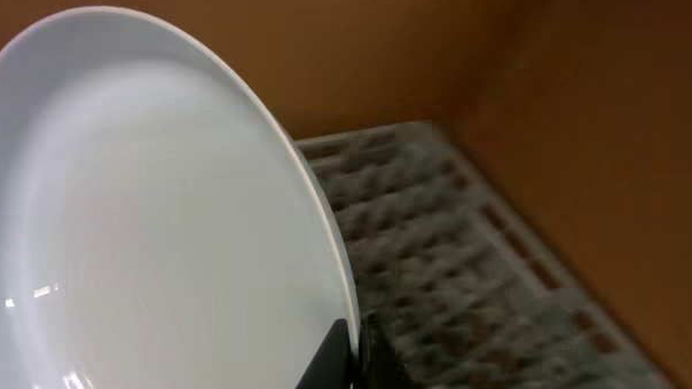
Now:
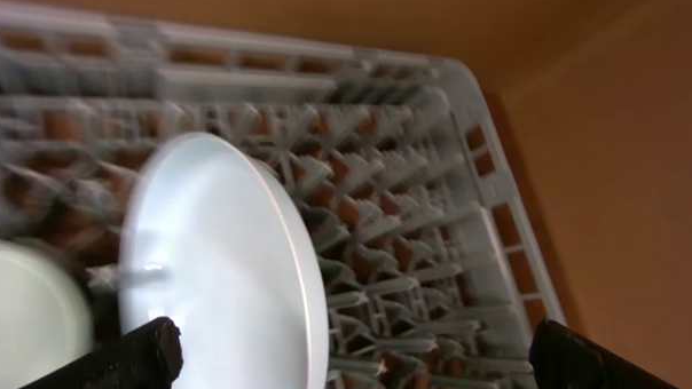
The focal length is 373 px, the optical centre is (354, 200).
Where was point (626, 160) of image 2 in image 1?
[561, 150]
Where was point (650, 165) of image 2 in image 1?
[577, 147]
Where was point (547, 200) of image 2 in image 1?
[523, 200]
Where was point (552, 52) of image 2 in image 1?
[480, 97]
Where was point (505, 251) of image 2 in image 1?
[500, 236]
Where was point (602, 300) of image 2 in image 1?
[596, 258]
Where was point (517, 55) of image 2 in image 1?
[457, 107]
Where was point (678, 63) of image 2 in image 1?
[561, 78]
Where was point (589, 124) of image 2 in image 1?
[526, 135]
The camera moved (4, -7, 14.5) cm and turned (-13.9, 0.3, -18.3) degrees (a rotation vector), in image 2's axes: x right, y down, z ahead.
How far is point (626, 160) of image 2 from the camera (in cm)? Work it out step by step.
In image 1: (561, 150)
Lens distortion: small
Without the rotation = (561, 150) rotated by (13.9, -0.3, 18.3) degrees = (587, 127)
Parallax in x = 587 − 626 = -39 px
Pixels from centre = 587 − 354 = 233 px
Depth = (focal length × move right − pixels from centre × move ahead) / parallax = (373 × 4 − 233 × 14.5) / (-39) = (1492 − 3378.5) / (-39) = -1886.5 / (-39) = 48.4 cm
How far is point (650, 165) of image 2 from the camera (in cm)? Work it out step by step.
In image 1: (577, 147)
Lens distortion: small
Without the rotation = (577, 147) rotated by (13.9, -0.3, 18.3) degrees = (604, 129)
Parallax in x = 604 − 650 = -46 px
Pixels from centre = 604 − 354 = 250 px
Depth = (focal length × move right − pixels from centre × move ahead) / parallax = (373 × 4 − 250 × 14.5) / (-46) = (1492 − 3625) / (-46) = -2133 / (-46) = 46.4 cm
